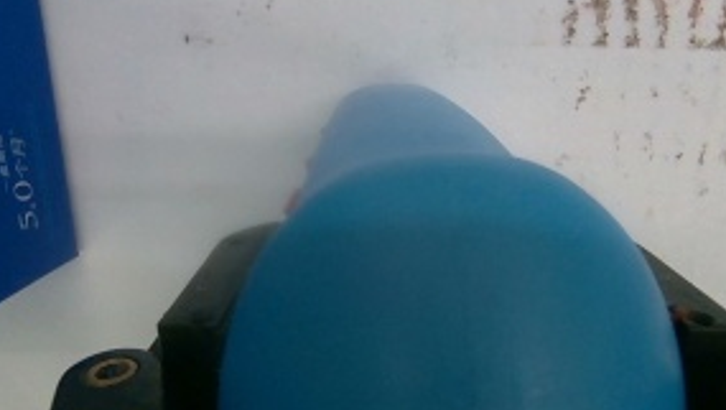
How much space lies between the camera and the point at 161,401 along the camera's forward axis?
65mm

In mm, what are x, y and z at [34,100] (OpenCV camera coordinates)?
(-119, -38, 202)

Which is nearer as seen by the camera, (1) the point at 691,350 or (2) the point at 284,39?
(1) the point at 691,350

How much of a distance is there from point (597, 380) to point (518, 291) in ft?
0.042

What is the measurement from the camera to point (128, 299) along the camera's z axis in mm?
236

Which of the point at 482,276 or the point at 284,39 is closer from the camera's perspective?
the point at 482,276

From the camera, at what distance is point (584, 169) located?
0.219 m

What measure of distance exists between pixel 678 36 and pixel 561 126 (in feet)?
0.172

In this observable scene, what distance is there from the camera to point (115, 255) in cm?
23.1

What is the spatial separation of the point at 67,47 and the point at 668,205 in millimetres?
243

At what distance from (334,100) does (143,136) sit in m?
0.077

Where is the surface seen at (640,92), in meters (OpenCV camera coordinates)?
(0.106, -0.043, 0.212)

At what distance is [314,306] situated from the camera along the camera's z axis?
2.55 inches

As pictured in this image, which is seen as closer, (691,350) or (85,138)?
(691,350)

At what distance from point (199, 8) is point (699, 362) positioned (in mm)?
197

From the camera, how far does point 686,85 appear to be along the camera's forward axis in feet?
0.692

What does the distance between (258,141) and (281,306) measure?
161mm

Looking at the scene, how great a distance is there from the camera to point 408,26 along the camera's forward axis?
21.0cm

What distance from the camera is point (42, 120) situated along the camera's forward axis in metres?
0.208

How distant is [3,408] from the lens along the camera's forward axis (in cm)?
24.8

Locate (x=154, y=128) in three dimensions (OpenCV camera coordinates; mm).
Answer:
(-82, -30, 219)
